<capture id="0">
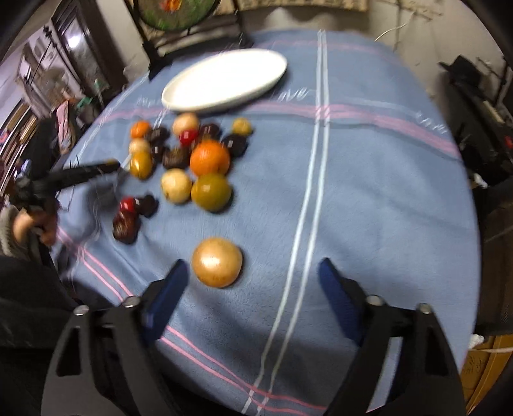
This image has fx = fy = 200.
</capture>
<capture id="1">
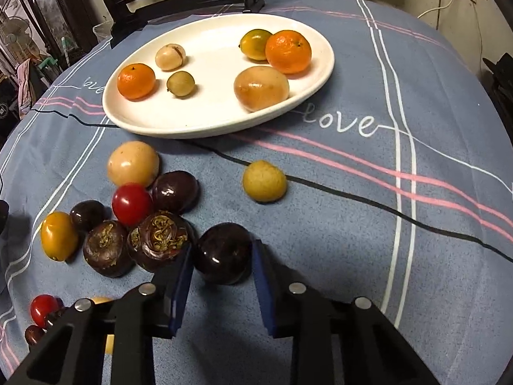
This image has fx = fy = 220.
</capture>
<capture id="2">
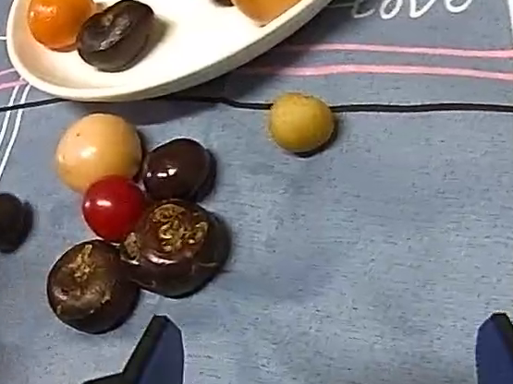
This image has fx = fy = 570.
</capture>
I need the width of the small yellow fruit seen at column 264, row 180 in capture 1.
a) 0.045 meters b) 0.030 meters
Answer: b
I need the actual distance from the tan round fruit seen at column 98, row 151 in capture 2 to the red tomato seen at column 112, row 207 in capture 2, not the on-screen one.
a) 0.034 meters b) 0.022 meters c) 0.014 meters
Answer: a
